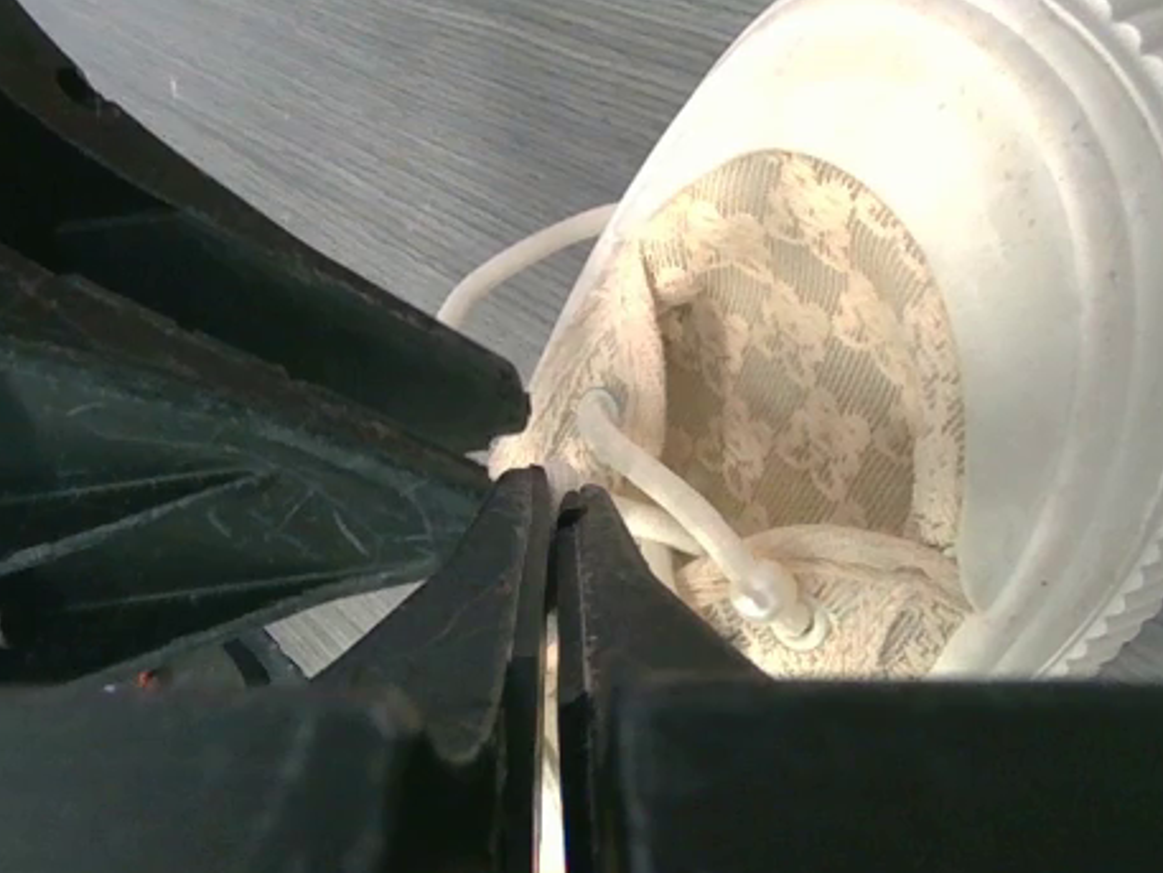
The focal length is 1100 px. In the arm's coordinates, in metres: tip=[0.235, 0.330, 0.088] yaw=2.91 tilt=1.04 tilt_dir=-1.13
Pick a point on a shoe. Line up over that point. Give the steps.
Shoe: at (909, 372)
Where the gripper would land: (669, 481)
Gap right in the picture ≈ 0.032 m
Gap up in the picture ≈ 0.019 m
Picture right, in the arm's axes = (cos(yaw), sin(yaw)) = (cos(2.91), sin(2.91)) = (-0.973, 0.230)
Picture up, in the arm's axes = (-sin(yaw), cos(yaw)) = (-0.230, -0.973)
Move = gap right × picture right + gap up × picture up = 0.032 × (-0.973, 0.230) + 0.019 × (-0.230, -0.973) = (-0.036, -0.011) m
Target = tip + move = (0.235, 0.330) + (-0.036, -0.011) = (0.199, 0.319) m
Distance to move = √((-0.036)² + (-0.011)²) = 0.038 m
Already lined up (within 0.02 m)? 0.038 ≥ 0.02, so no
